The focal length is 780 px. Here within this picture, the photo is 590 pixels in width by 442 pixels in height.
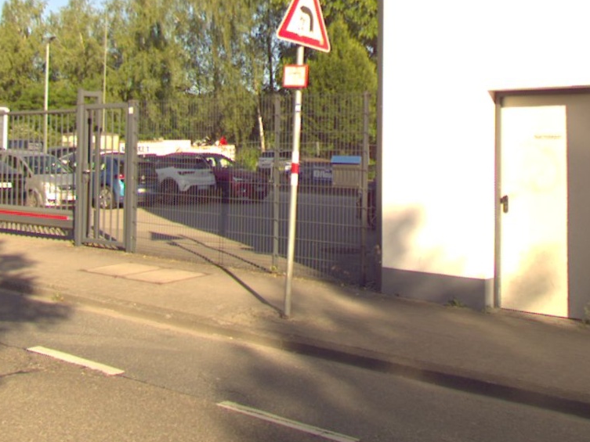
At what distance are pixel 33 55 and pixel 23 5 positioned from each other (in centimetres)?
527

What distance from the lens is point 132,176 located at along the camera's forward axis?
10658 millimetres

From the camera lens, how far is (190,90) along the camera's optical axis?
55.5 m

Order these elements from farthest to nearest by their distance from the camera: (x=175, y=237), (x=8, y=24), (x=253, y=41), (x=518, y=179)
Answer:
(x=8, y=24) > (x=253, y=41) > (x=175, y=237) > (x=518, y=179)

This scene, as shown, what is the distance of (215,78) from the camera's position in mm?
56130

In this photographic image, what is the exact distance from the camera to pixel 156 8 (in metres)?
53.2

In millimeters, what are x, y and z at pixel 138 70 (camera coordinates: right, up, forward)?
(-11525, 10606, 55830)

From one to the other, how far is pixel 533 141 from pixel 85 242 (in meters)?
6.53

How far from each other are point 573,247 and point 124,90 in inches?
2165

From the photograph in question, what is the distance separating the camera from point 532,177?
7.56m

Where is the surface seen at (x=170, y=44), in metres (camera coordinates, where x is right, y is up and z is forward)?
(-8.67, 11.85, 52.83)

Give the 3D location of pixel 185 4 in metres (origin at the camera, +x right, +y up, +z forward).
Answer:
(-8.18, 15.66, 56.45)

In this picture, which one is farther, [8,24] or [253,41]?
[8,24]

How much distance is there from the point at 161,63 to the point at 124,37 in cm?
613

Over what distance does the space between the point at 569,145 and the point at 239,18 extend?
4388 centimetres

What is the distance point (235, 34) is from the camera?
51311mm

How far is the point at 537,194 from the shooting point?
7.55 m

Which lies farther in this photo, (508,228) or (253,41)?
(253,41)

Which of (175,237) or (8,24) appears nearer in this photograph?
(175,237)

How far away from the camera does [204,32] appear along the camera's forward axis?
5473 centimetres

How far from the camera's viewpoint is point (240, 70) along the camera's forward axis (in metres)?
51.5

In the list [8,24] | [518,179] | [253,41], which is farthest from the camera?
[8,24]

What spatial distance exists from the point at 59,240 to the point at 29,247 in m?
1.07
